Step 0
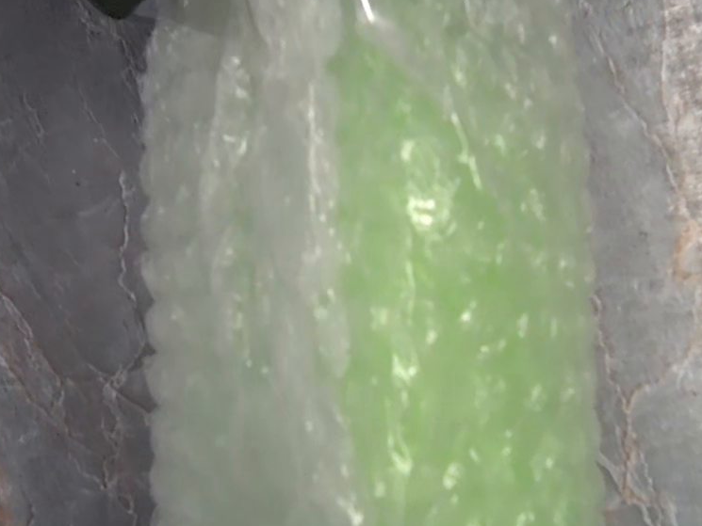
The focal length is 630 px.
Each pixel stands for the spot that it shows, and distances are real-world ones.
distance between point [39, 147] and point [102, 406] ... 7.4 cm
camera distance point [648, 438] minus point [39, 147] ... -3.7 cm
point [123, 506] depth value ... 18.3 cm
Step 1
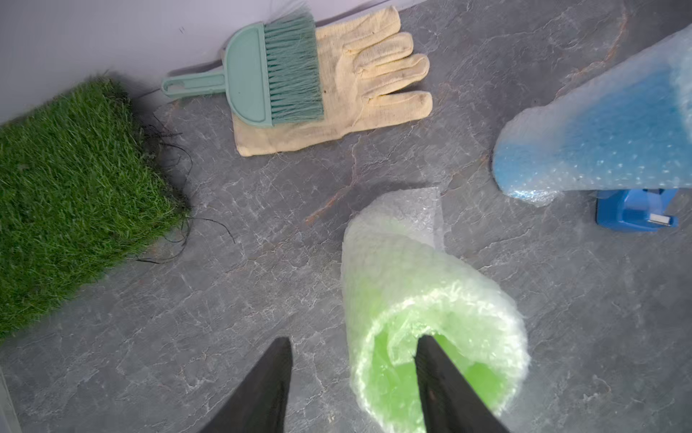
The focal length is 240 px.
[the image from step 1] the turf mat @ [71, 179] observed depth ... 26.1 cm
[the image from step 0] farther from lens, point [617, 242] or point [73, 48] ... point [73, 48]
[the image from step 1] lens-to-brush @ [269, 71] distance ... 29.4 cm
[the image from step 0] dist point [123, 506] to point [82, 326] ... 5.1 cm
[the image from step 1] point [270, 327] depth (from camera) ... 29.6 cm
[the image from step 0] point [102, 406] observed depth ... 18.6 cm
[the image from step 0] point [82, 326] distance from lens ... 18.8 cm
